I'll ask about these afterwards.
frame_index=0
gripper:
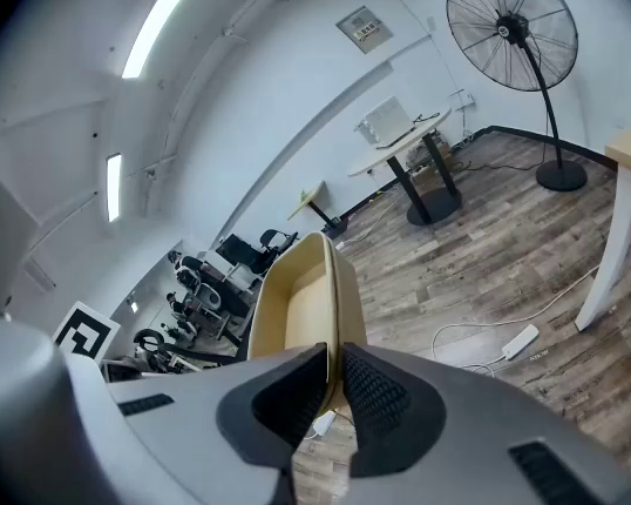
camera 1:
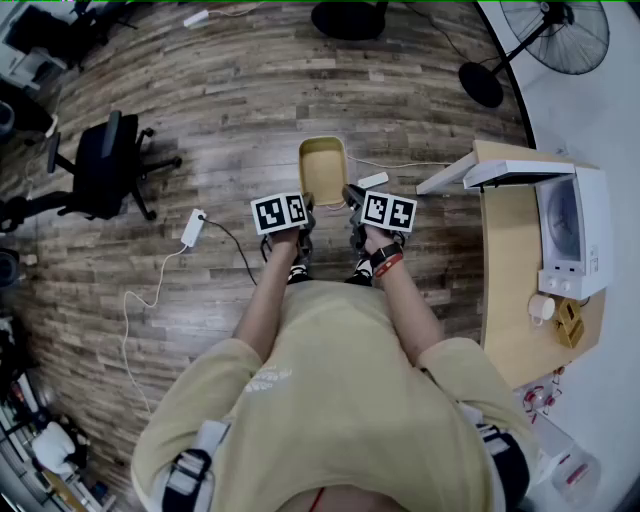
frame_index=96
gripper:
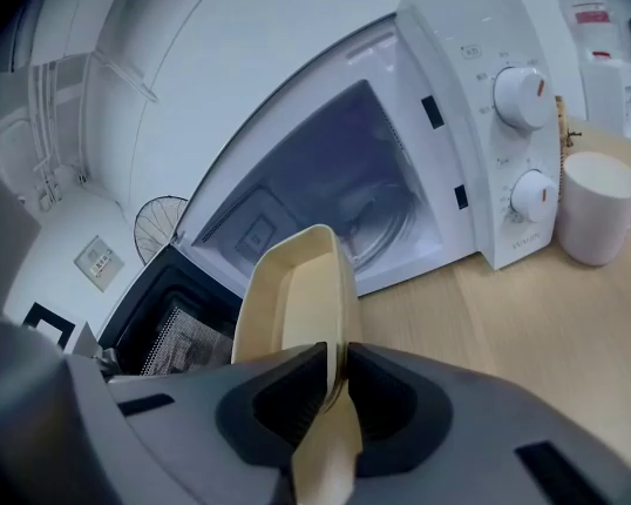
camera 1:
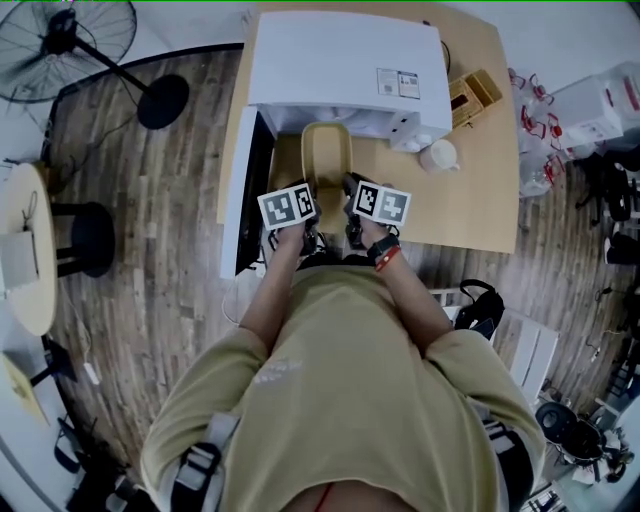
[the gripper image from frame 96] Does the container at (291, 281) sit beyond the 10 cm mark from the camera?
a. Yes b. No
a. Yes
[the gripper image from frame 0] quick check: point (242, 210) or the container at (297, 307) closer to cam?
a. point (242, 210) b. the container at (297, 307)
b. the container at (297, 307)
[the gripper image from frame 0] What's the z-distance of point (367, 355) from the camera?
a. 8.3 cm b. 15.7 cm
a. 8.3 cm
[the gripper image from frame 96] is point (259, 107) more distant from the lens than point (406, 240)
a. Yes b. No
b. No
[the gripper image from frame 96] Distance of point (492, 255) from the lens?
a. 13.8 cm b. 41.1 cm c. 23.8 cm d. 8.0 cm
a. 13.8 cm
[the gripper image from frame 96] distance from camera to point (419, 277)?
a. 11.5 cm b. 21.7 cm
b. 21.7 cm
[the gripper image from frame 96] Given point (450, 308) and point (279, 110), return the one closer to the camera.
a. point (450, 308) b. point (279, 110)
b. point (279, 110)
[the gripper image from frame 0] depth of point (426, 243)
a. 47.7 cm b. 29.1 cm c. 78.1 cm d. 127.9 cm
d. 127.9 cm
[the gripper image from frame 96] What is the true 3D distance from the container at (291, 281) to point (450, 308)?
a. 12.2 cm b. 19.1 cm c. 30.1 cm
b. 19.1 cm
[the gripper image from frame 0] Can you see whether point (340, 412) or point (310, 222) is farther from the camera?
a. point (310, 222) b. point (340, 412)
a. point (310, 222)
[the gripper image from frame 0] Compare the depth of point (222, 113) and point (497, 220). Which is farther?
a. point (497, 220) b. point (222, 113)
b. point (222, 113)
